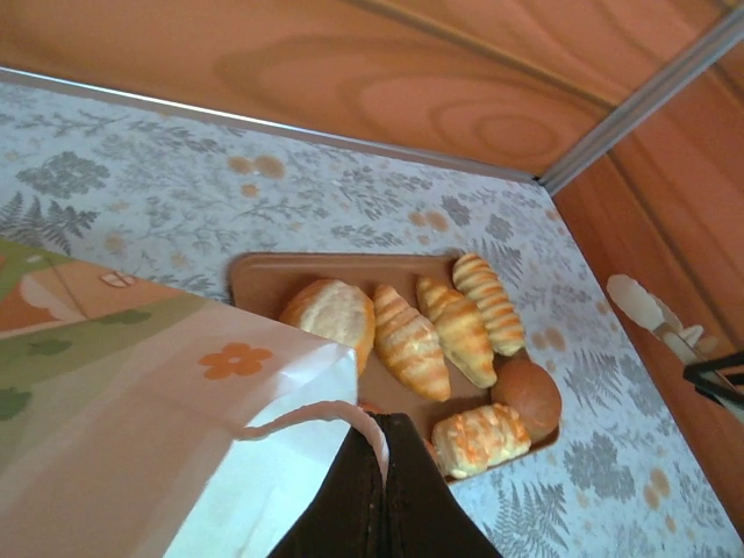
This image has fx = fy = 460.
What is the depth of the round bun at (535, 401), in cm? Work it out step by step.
Actual size: about 9.0 cm
Opposite edges: (502, 367), (557, 425)
Size in pixels = sqrt((557 - 502)^2 + (425 - 367)^2) = 80 px
Depth = focal length * actual size / size in pixels = 460 * 9.0 / 80 = 51.8 cm
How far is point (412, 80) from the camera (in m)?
0.66
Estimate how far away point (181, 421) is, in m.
0.13
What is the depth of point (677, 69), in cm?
76.5
